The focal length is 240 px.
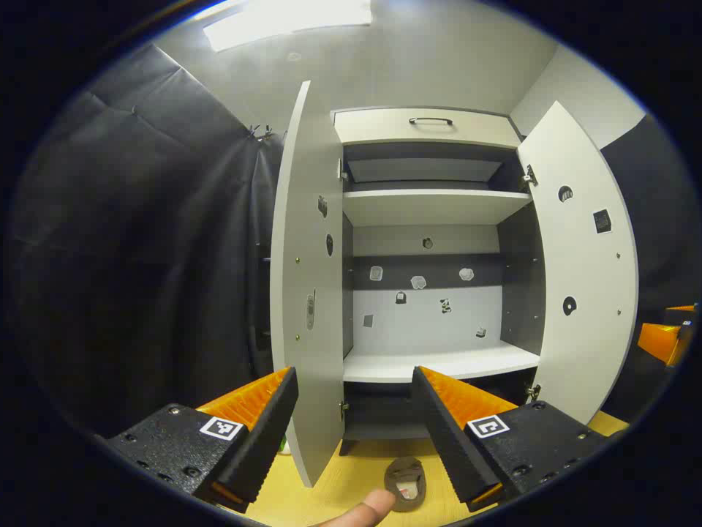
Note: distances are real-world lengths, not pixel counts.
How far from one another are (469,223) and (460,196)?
0.23m

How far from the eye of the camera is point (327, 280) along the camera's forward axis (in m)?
0.36

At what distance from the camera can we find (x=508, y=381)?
0.47 meters

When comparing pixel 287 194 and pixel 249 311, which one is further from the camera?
pixel 249 311

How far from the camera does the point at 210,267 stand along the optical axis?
0.65 m

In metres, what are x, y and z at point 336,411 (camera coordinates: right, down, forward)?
(-0.028, 0.307, 0.347)

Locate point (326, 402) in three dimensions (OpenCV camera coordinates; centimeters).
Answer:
(-3.9, 24.5, 30.4)

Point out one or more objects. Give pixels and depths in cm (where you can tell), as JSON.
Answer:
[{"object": "brown shoe", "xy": [405, 483]}, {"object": "white shoe cabinet", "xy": [431, 208], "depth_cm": 56.6}]

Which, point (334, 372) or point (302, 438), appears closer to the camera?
point (302, 438)

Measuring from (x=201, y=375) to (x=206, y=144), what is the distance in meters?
0.84

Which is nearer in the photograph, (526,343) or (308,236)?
(308,236)

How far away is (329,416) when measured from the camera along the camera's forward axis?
0.31m

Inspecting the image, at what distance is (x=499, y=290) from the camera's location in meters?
0.64

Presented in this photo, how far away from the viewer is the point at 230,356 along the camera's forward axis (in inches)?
26.08

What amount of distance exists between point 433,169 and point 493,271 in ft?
1.32

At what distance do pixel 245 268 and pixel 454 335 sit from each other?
75.3cm

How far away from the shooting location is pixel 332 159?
409 millimetres

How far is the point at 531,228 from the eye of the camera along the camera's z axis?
0.44 meters
